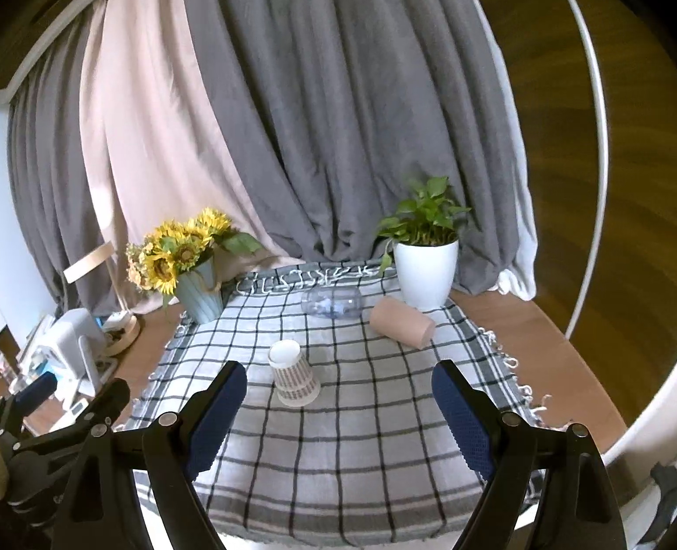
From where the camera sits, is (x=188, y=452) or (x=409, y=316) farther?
(x=409, y=316)

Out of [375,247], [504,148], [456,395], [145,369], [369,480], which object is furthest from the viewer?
[375,247]

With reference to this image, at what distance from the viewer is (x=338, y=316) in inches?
23.02

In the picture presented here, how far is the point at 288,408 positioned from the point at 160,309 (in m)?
0.663

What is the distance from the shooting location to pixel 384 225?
0.508 metres

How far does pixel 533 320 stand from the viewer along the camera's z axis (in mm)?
477

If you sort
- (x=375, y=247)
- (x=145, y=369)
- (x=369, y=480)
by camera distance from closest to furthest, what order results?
(x=369, y=480), (x=145, y=369), (x=375, y=247)

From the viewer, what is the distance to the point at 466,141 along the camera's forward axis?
0.457 m

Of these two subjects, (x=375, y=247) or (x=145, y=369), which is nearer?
(x=145, y=369)

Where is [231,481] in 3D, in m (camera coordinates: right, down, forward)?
(-0.151, 0.287, 0.274)

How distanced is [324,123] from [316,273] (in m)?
0.397

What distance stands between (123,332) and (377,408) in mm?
744

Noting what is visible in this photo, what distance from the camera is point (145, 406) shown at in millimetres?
399

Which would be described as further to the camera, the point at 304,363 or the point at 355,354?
the point at 355,354

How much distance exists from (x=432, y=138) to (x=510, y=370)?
485mm

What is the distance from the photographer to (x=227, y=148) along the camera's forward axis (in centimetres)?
64.7

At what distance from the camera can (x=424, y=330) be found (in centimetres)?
44.4

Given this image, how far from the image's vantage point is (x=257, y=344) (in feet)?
1.807

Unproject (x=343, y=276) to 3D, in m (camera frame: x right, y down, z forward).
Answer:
(0.013, 0.005, 0.736)

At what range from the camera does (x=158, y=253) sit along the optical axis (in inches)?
19.19

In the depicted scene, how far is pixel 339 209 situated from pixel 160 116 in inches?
22.37

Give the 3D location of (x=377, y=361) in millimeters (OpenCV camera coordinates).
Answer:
(71, 154, 464)

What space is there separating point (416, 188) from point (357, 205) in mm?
151
